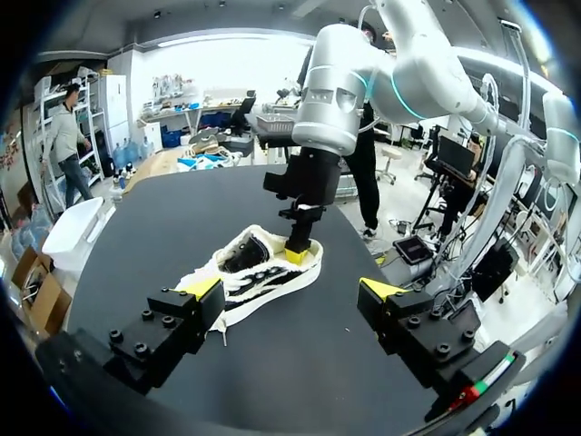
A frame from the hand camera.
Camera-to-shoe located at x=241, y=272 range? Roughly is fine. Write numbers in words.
two hundred twenty-five millimetres

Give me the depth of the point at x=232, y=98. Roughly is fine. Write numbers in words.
three thousand seven hundred forty millimetres

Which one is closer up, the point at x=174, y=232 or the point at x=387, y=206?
the point at x=174, y=232

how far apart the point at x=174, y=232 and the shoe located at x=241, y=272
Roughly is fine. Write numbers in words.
two hundred sixty millimetres

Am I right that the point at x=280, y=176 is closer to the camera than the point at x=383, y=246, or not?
yes

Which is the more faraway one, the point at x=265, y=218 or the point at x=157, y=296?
the point at x=265, y=218

